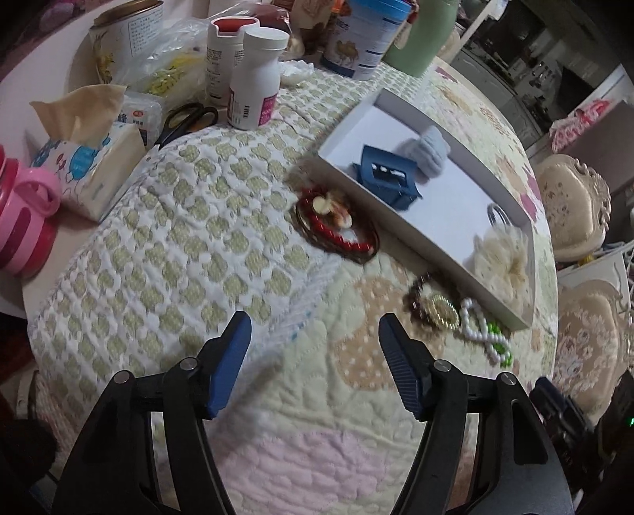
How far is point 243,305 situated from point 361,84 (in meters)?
0.382

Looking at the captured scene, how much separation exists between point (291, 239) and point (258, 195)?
5.0 centimetres

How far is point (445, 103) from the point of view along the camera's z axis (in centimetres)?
40.9

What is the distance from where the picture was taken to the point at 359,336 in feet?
0.626

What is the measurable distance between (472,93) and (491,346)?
82.0cm

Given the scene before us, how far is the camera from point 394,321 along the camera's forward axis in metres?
0.108

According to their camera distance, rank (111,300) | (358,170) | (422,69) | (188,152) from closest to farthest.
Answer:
(111,300) → (188,152) → (358,170) → (422,69)

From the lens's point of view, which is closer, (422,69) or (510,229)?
(510,229)

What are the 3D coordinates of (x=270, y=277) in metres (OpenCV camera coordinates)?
(-0.033, 0.014, 0.187)

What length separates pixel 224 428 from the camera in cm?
13.9

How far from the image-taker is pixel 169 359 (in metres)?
0.145

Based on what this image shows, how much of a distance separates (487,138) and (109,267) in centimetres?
71.4

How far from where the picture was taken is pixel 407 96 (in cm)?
35.6

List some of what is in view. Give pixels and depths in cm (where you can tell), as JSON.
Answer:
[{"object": "tissue pack", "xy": [87, 158]}, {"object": "light blue scrunchie", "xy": [429, 152], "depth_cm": 24.2}, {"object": "cream organza scrunchie", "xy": [501, 261], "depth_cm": 23.0}, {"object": "white bead bracelet", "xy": [478, 326]}, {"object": "green bead bracelet", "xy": [499, 346]}, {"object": "white shallow box", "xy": [396, 226], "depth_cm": 21.4}]

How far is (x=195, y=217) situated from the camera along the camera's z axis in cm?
18.3

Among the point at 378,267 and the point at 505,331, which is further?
the point at 505,331

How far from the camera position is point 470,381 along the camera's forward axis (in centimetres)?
6.7

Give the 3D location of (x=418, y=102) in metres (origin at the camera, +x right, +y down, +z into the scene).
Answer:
(0.198, -0.300, 0.363)
